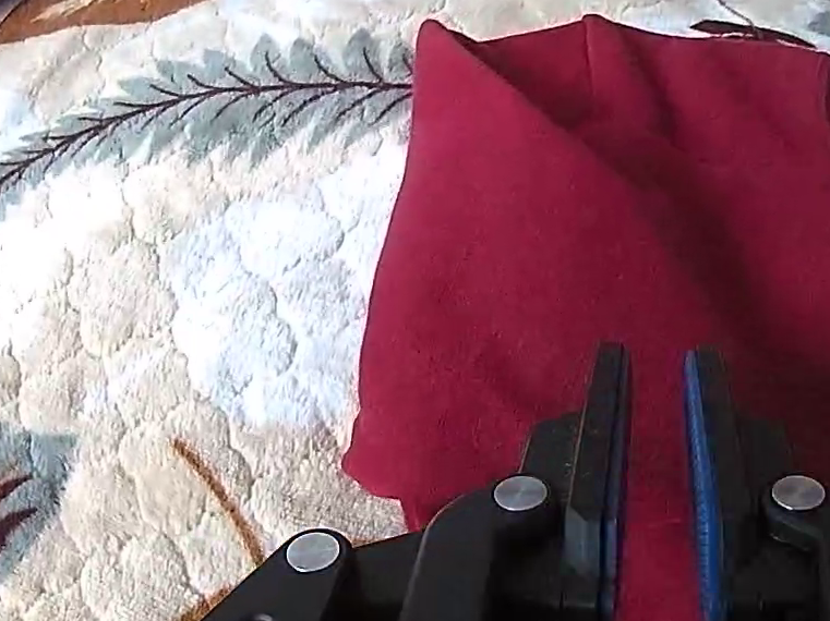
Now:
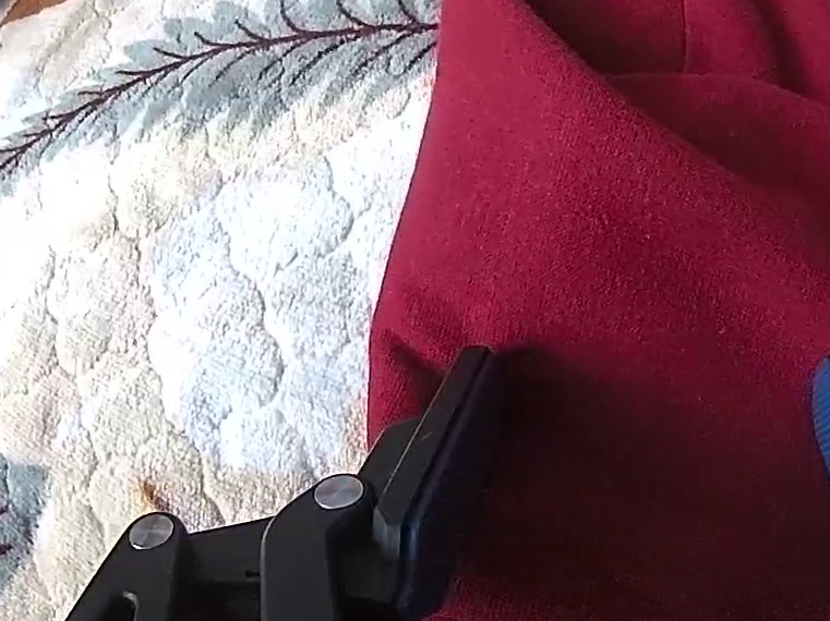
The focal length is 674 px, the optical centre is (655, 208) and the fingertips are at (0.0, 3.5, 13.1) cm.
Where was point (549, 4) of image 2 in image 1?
[495, 78]
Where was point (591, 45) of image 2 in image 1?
[529, 109]
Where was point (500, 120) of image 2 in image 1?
[470, 162]
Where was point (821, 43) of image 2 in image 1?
[700, 110]
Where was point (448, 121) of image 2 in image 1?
[429, 161]
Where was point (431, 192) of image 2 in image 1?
[418, 212]
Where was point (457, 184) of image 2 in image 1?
[439, 207]
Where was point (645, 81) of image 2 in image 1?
[571, 139]
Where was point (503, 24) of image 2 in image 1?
[463, 91]
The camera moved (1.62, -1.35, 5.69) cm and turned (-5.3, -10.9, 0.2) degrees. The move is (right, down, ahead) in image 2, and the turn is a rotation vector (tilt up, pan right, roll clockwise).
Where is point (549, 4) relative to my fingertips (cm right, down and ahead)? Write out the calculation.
In image 1: (495, 78)
Lens distortion: small
Corrected for the turn = (495, 78) rotated by (5.3, 10.9, -0.2) degrees = (624, 17)
Parallax in x = 624 - 549 = 75 px
Pixels from centre = 624 - 655 = -31 px
Depth = (focal length * move right - pixels from centre * move ahead) / parallax = (674 * 1.62 - (-31) * 5.69) / 75 = (1091.88 - (-176.39)) / 75 = 1268.27 / 75 = 16.9 cm
Right of the camera ≈ -2.8 cm
Down from the camera ≈ -5.3 cm
Offset = (right, down, depth) - fingertips = (-2.8, -5.3, 16.9) - (0.0, 3.5, 13.1) = (-2.8, -8.8, 3.8) cm
Is that point where the fingertips would close? no
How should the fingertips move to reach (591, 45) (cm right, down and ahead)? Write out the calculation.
In image 1: (529, 109)
Lens distortion: small
Corrected for the turn = (529, 109) rotated by (5.3, 10.9, -0.2) degrees = (657, 47)
Parallax in x = 657 - 591 = 66 px
Pixels from centre = 657 - 655 = 2 px
Depth = (focal length * move right - pixels from centre * move ahead) / parallax = (674 * 1.62 - 2 * 5.69) / 66 = (1091.88 - 11.38) / 66 = 1080.5 / 66 = 16.4 cm
Right of the camera = (x - centre x) * depth / focal length = (591 - 655) * 16.4 / 674 = -1.6 cm
Down from the camera = (y - centre y) * depth / focal length = (45 - 208) * 16.4 / 674 = -4.0 cm
Offset = (right, down, depth) - fingertips = (-1.6, -4.0, 16.4) - (0.0, 3.5, 13.1) = (-1.6, -7.5, 3.3) cm
Is that point where the fingertips would close? no
